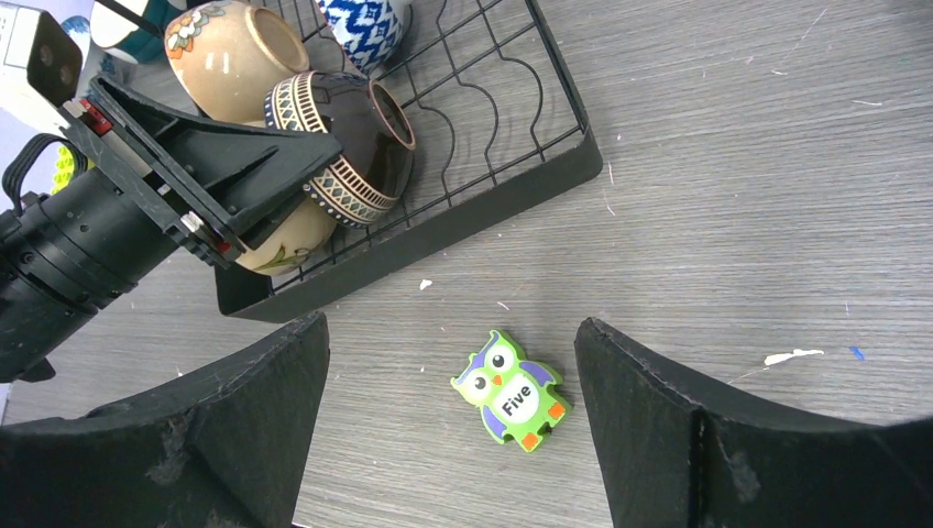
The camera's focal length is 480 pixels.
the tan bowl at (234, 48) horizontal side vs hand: left
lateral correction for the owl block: right: 3 cm
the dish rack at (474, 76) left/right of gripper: right
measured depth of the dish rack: 35 cm
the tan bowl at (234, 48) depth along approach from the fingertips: 27 cm
